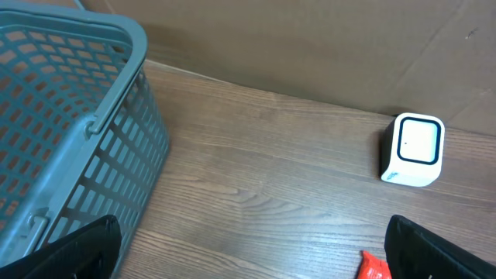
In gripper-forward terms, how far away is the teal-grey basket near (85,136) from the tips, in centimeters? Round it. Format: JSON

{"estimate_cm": 18}

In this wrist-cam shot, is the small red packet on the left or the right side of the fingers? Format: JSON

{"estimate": "right"}

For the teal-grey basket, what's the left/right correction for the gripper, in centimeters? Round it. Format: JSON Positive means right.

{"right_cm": -18}

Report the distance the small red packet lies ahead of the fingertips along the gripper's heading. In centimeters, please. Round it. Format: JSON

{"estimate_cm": 23}

